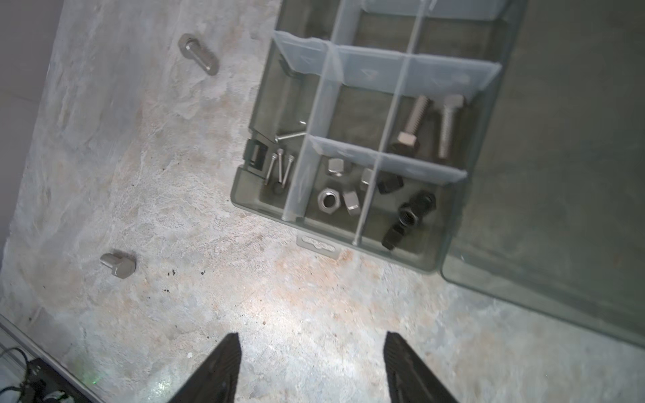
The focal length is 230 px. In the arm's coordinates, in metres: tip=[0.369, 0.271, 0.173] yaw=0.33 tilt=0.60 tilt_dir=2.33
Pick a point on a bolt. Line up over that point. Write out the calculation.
Bolt: at (453, 101)
Going straight down, the gripper lands at: (349, 276)
Offset right in the image ≈ 0.096 m
Offset up in the image ≈ 0.150 m
Image right, in the arm's axes = (cos(yaw), sin(yaw)) = (cos(0.33), sin(0.33)) = (0.946, 0.324)
Image up, in the arm's axes = (-sin(yaw), cos(yaw)) = (-0.324, 0.946)
Move = offset right * image right + offset up * image up = 0.096 * (0.946, 0.324) + 0.150 * (-0.324, 0.946) = (0.042, 0.173) m
Goal = tip + move = (0.369, 0.271) + (0.042, 0.173) = (0.411, 0.444) m
Length of the move = sqrt(0.042^2 + 0.173^2) = 0.178 m
Lined up before the move (within 0.02 m)? 0.178 >= 0.02, so no
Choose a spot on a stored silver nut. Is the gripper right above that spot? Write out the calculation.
Stored silver nut: at (328, 196)
Going straight down, the gripper lands at: (349, 276)
Offset right in the image ≈ -0.022 m
Offset up in the image ≈ 0.081 m
Image right, in the arm's axes = (cos(yaw), sin(yaw)) = (cos(0.33), sin(0.33)) = (0.946, 0.324)
Image up, in the arm's axes = (-sin(yaw), cos(yaw)) = (-0.324, 0.946)
Move = offset right * image right + offset up * image up = -0.022 * (0.946, 0.324) + 0.081 * (-0.324, 0.946) = (-0.047, 0.069) m
Goal = tip + move = (0.369, 0.271) + (-0.047, 0.069) = (0.322, 0.340) m
Length of the move = sqrt((-0.047)^2 + 0.069^2) = 0.083 m
Lined up (within 0.02 m)? 0.083 >= 0.02, so no
